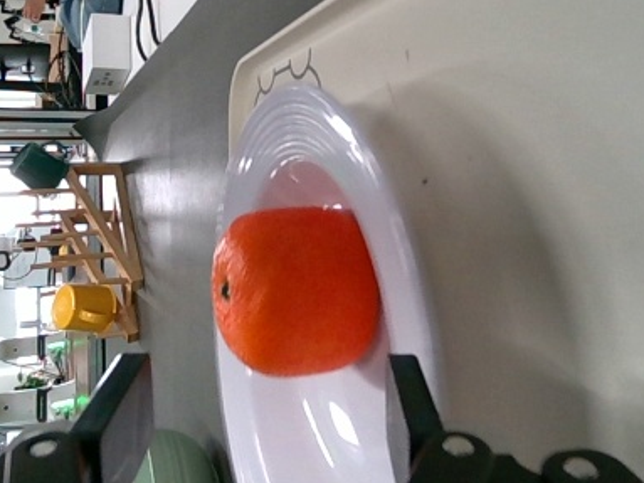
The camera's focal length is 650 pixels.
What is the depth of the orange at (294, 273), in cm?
25.2
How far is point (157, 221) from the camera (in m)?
0.778
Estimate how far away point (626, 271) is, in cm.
15.6
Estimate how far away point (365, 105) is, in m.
0.278
